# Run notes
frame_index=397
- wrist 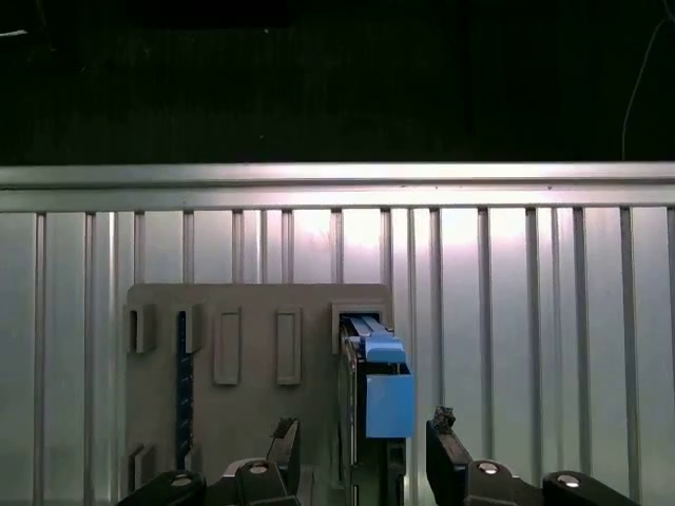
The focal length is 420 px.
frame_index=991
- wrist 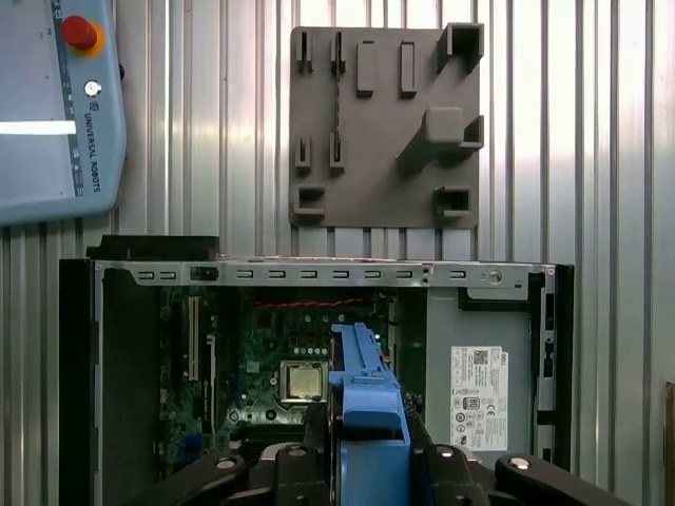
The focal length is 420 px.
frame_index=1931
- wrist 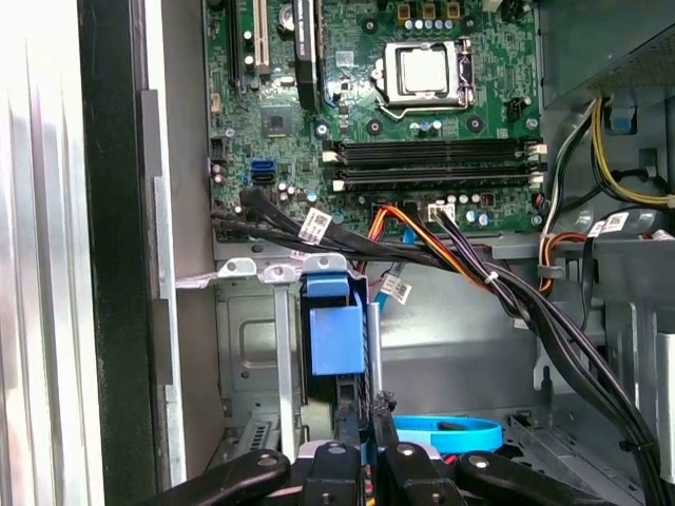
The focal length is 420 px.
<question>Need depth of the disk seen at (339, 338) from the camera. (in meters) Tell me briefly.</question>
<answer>0.166 m from the camera.</answer>
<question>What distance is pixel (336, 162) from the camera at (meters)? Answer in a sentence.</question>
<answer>Pixel (336, 162) sits about 0.296 m away.</answer>
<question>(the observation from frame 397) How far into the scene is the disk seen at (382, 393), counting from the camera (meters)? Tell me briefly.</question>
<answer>Maybe 0.175 m.</answer>
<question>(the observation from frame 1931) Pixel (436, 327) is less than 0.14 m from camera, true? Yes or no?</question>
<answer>no</answer>
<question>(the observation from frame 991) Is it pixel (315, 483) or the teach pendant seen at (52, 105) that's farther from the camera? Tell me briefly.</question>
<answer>Looks like the teach pendant seen at (52, 105).</answer>
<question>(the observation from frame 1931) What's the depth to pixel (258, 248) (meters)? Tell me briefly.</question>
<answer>0.313 m or so.</answer>
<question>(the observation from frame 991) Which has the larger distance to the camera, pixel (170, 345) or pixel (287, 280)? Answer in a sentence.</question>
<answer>Pixel (170, 345) is deeper.</answer>
